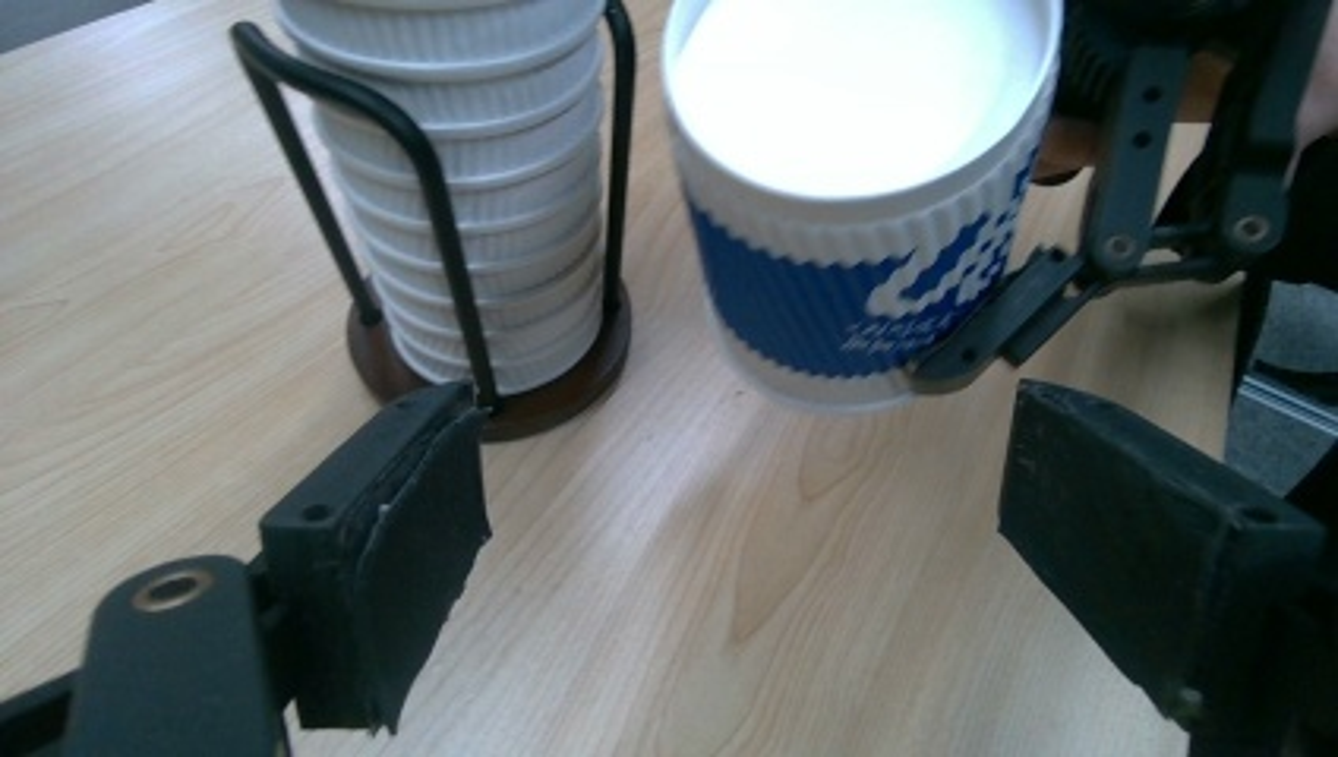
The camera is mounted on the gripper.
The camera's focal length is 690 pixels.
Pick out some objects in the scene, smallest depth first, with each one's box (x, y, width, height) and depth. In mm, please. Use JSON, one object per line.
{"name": "white plastic lid", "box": [669, 0, 379, 199], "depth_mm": 109}
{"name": "black wire cup holder", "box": [230, 0, 407, 442], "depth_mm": 251}

